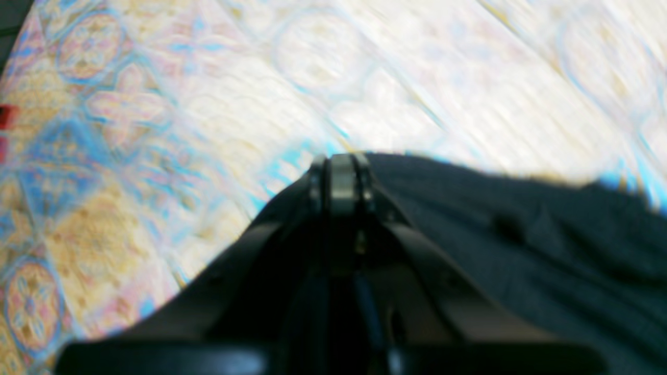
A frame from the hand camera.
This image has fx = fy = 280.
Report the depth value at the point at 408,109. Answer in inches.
9.9 inches.
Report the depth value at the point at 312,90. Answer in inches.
10.6 inches.
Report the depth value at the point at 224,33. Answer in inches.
11.8 inches.
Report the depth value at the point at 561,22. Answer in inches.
9.9 inches.
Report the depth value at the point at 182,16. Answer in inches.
12.3 inches.
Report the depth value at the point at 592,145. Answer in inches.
8.8 inches.
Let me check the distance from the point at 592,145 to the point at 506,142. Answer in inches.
2.6 inches.
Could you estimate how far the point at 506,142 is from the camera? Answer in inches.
9.2 inches.
